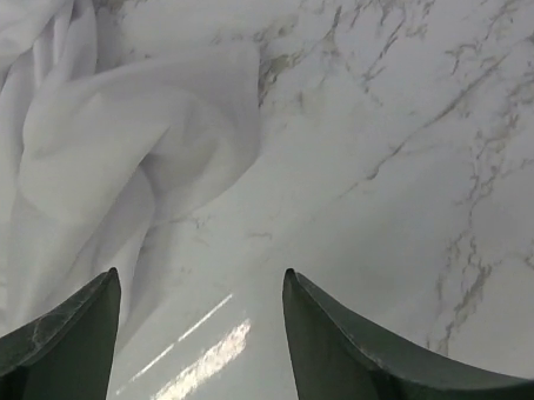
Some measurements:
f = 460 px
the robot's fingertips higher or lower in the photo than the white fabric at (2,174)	lower
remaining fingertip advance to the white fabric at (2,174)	10.9 cm
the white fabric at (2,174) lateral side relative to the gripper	left
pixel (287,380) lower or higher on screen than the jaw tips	lower
